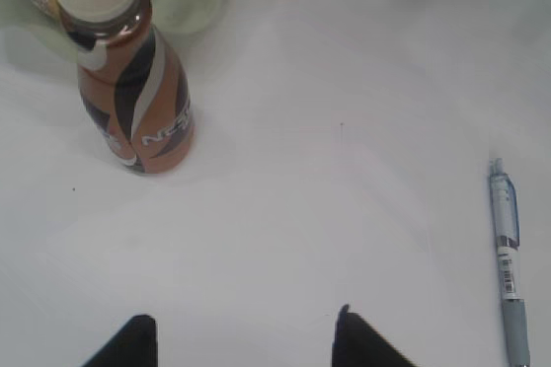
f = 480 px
- Treating the picture as a map oriented with south at the top, which is further south: the bottle at pixel column 131, row 76 or the white cap at pixel column 90, row 15?
- the white cap
- Which side of the photo, bottom or top, should a crop start from so that the bottle at pixel column 131, row 76 disappears before the white cap at pixel column 90, row 15?
- bottom
- If the gripper closed right now aiming at the white cap at pixel column 90, row 15, on which side of the white cap at pixel column 90, row 15, from the camera's view, would the gripper close, right or left?
- right
- Which side edge of the frame is the bottle at pixel column 131, row 76 farthest from: left or right?
- right
